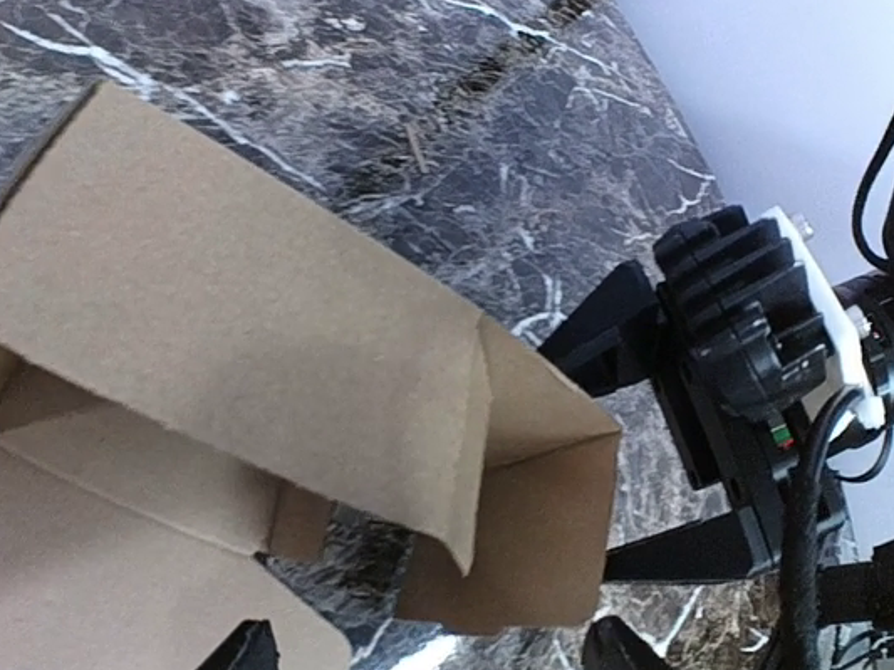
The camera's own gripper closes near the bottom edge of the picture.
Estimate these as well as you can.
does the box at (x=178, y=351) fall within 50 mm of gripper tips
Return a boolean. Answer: False
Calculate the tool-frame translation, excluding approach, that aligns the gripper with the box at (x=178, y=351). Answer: Left: 45 mm, up: 48 mm
